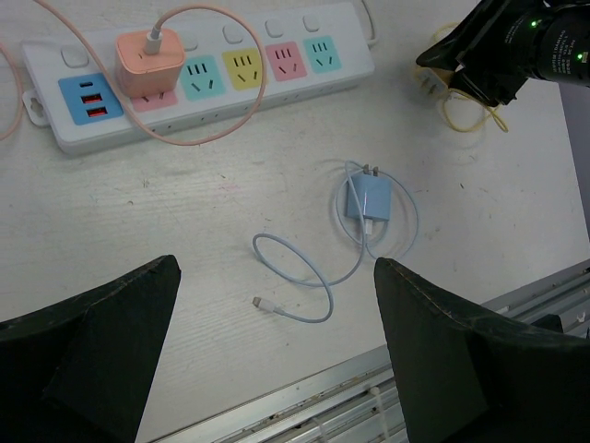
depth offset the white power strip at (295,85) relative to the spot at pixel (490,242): -14.3 centimetres
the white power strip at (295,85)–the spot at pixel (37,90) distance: 20.2 centimetres
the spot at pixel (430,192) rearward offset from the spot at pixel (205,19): 13.5 centimetres
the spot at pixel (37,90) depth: 24.6 centimetres
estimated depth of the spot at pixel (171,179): 30.8 centimetres
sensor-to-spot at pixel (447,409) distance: 8.3 centimetres
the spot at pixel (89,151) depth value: 28.2 centimetres
